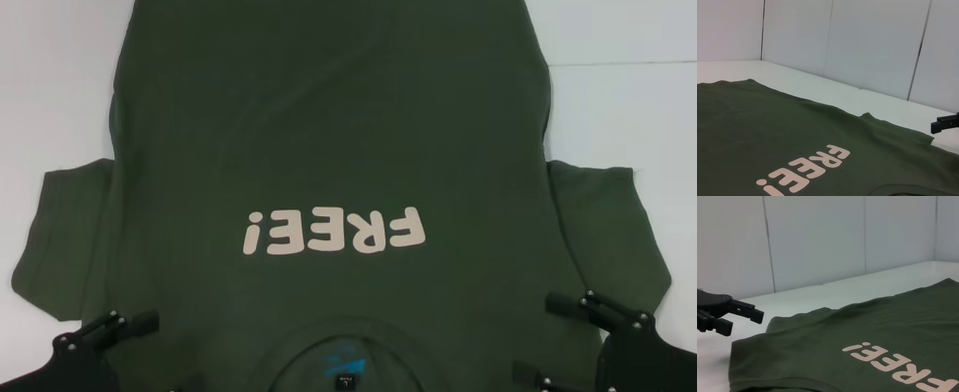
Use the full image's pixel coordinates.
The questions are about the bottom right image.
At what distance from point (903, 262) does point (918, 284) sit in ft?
1.223

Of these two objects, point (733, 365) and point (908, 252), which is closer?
point (733, 365)

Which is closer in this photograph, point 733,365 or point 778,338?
point 733,365

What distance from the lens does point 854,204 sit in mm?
1050

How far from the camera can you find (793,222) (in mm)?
940

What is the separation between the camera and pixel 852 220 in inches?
41.62

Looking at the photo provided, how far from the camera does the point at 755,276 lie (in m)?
0.904

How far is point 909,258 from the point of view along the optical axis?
124.7 cm

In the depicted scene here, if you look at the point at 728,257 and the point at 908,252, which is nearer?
the point at 728,257

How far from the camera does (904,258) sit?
123.1 centimetres

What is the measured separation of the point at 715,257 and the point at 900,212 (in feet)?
2.440

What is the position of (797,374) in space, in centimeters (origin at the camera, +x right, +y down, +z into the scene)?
(-4.1, 11.0, 39.1)

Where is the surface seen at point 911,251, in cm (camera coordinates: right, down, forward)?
(36.4, -18.7, 124.4)

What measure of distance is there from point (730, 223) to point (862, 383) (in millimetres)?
665

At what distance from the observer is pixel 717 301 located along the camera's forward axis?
18.83 inches

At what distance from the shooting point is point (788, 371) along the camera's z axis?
15.77 inches

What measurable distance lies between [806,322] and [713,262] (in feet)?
1.353
